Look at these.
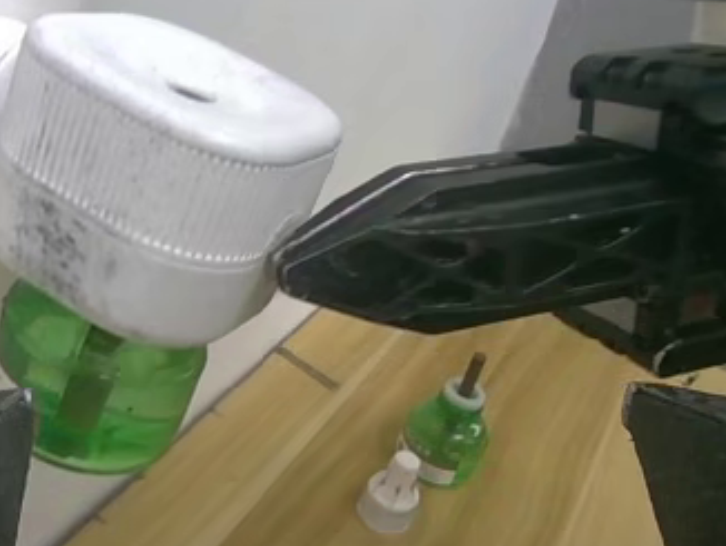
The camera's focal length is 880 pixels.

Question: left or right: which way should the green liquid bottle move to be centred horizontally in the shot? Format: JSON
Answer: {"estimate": "right"}

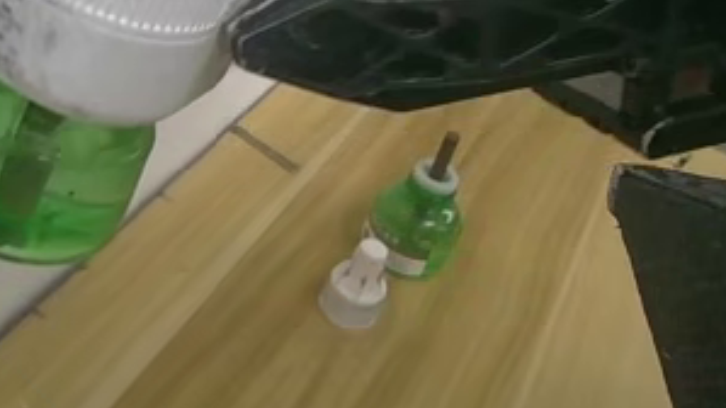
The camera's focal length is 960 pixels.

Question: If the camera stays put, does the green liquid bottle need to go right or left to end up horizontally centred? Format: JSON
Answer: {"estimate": "right"}

